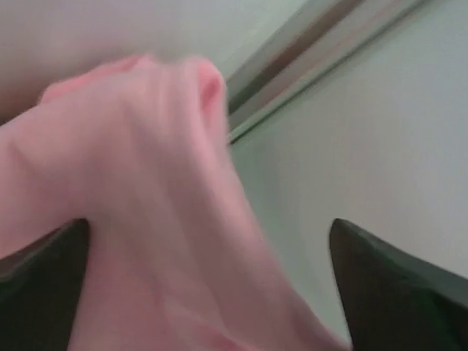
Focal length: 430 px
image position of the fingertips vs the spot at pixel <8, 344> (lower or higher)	higher
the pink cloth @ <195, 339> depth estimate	5.8 inches
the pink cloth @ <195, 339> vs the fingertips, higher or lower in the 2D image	lower
